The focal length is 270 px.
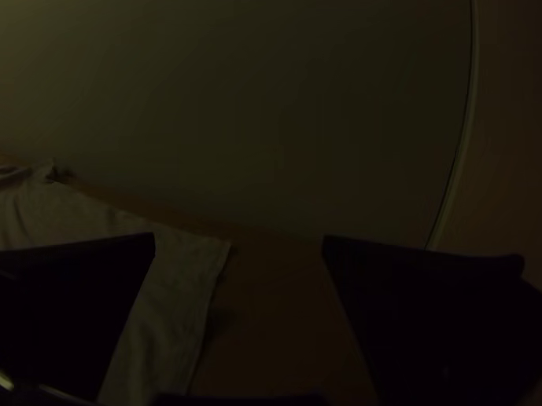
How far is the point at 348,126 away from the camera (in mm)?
565

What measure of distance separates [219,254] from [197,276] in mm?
81

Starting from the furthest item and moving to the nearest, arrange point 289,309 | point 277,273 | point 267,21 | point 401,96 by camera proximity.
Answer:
1. point 401,96
2. point 267,21
3. point 277,273
4. point 289,309

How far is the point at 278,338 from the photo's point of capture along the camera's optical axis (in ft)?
0.903

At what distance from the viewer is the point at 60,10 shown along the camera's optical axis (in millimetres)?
405

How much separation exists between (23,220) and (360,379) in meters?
0.497

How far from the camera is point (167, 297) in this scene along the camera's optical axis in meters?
0.281

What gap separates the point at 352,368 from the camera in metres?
0.247

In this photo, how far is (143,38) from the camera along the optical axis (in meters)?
0.468

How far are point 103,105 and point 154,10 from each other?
0.839ft

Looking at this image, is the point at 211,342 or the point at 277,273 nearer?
the point at 211,342

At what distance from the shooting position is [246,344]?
0.836 ft

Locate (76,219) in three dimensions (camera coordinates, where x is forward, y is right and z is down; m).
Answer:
(0.357, -0.312, 0.036)

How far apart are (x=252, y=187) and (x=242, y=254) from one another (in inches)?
7.42

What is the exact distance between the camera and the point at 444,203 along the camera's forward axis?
660 millimetres

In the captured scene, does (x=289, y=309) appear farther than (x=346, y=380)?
Yes

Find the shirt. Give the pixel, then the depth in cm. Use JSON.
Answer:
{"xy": [171, 268], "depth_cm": 33.9}

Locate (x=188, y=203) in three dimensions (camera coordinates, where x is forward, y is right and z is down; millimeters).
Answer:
(599, -188, 4)
